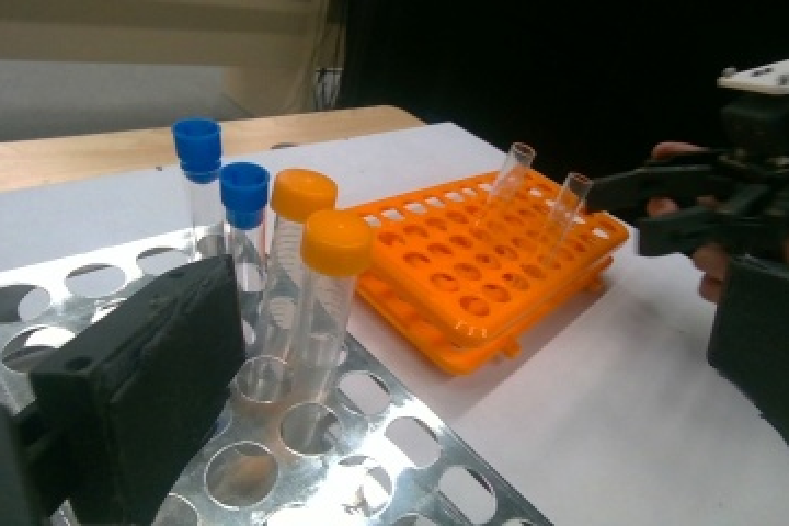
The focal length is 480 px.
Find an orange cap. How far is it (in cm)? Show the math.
Pixel: (303, 193)
Endpoints: (272, 190), (335, 202)
Size in pixels = √((335 - 272)² + (202 - 190)²) = 64 px
Real size ≈ 2.0 cm
Depth = focal length · real size / size in pixels = 480 · 2.0 / 64 = 15.0 cm
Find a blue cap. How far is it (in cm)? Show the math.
Pixel: (246, 178)
Endpoints: (244, 163), (244, 229)
Size in pixels = 229 - 163 = 66 px
Real size ≈ 2.2 cm
Depth = focal length · real size / size in pixels = 480 · 2.2 / 66 = 16.0 cm
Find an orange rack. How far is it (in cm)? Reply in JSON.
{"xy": [461, 288], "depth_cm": 27.3}
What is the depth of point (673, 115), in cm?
99.3
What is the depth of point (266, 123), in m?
0.531
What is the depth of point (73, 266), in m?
0.170
